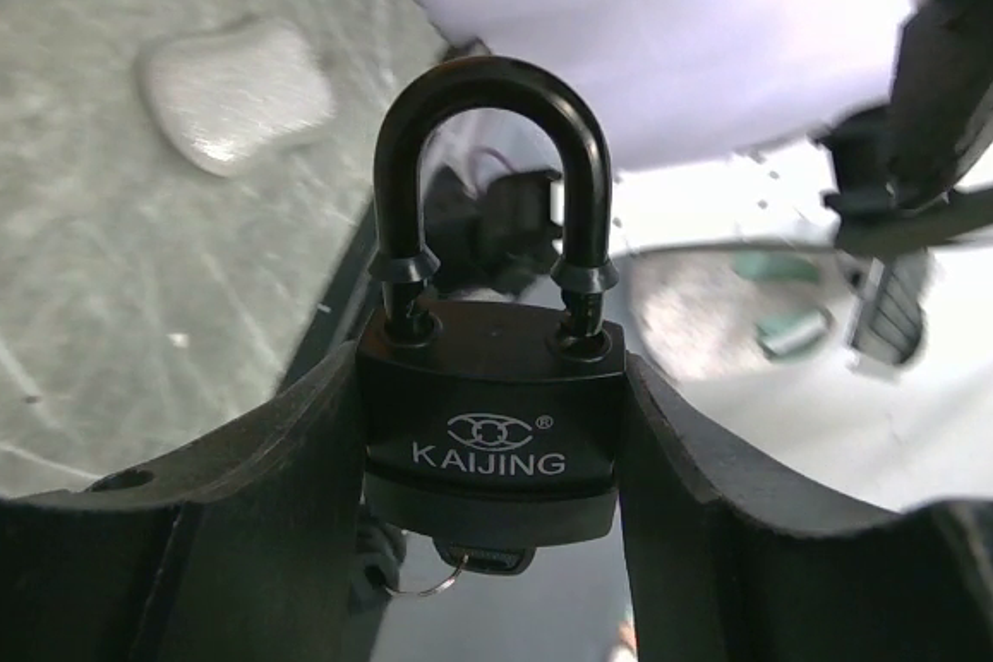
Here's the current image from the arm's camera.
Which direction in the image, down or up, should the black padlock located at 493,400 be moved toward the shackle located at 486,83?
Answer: up
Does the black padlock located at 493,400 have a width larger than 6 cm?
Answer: No.
